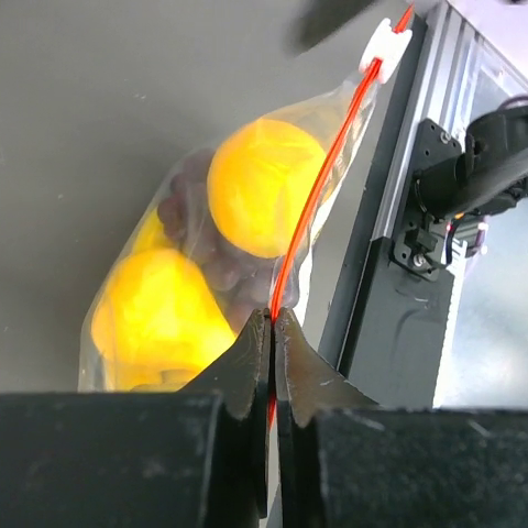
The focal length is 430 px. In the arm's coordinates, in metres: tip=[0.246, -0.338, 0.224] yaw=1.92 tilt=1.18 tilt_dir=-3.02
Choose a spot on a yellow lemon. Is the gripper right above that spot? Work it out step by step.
Yellow lemon: at (161, 329)
Going straight down, the gripper lands at: (202, 336)
Error right in the picture ≈ -0.019 m
Error up in the picture ≈ 0.004 m
Picture right, in the arm's axes = (cos(yaw), sin(yaw)) = (cos(1.92), sin(1.92)) = (-0.342, 0.940)
Picture up, in the arm's axes = (-sin(yaw), cos(yaw)) = (-0.940, -0.342)
Move = error right × picture right + error up × picture up = -0.019 × (-0.342, 0.940) + 0.004 × (-0.940, -0.342) = (0.003, -0.019) m
Target = tip + move = (0.246, -0.338) + (0.003, -0.019) = (0.249, -0.357) m
Distance to move = √(0.003² + (-0.019)²) = 0.019 m
Lined up (within 0.02 m)? 0.019 < 0.02, so yes
